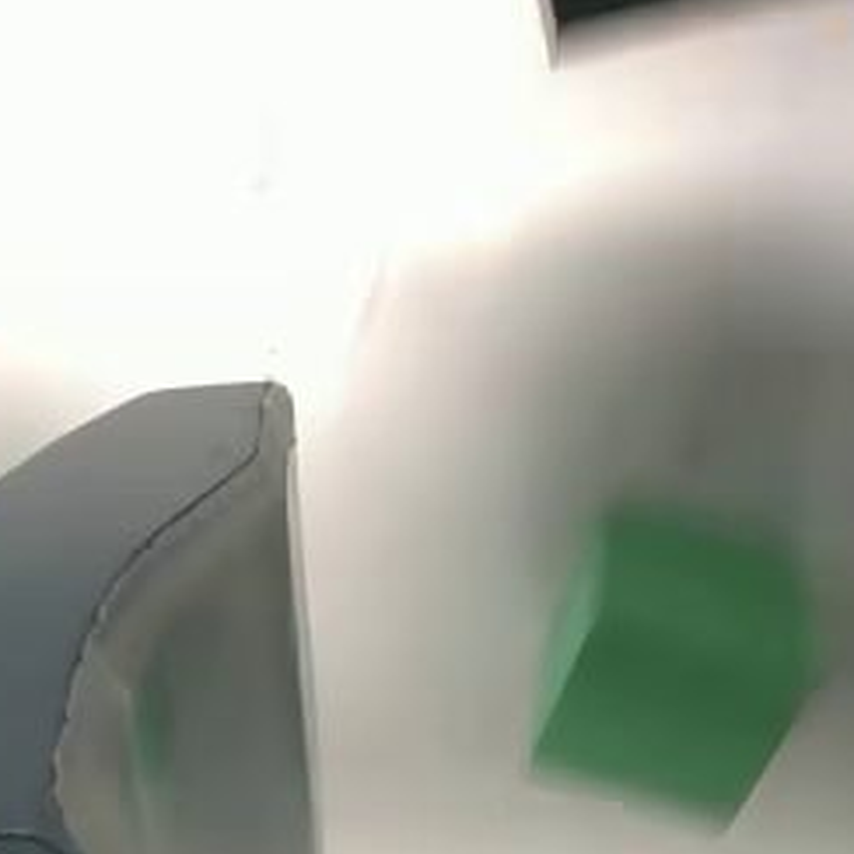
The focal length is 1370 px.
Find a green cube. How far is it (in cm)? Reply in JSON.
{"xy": [680, 670], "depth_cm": 24.1}
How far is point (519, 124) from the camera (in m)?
0.233
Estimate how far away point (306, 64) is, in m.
0.237
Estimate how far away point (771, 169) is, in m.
0.227
